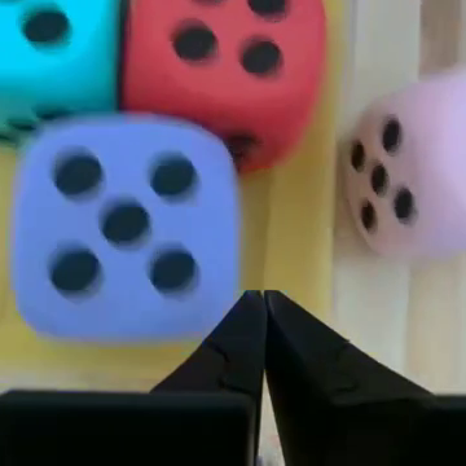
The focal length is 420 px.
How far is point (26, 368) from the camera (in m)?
0.208
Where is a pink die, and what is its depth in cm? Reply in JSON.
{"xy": [465, 163], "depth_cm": 17.1}
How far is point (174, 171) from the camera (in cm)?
14.9
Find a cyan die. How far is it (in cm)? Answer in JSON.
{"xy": [8, 62], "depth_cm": 14.7}
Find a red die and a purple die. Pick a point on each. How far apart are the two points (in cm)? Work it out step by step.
Red die: pixel (224, 56), depth ≈ 15.8 cm
Purple die: pixel (126, 244), depth ≈ 14.4 cm
Offset across the image ≈ 7.8 cm
Depth offset = 15.8 - 14.4 = 1.4 cm
Total distance = √(offset across the image² + depth offset²) = √(7.8² + 1.4²) = 7.9 cm
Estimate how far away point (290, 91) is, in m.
0.164
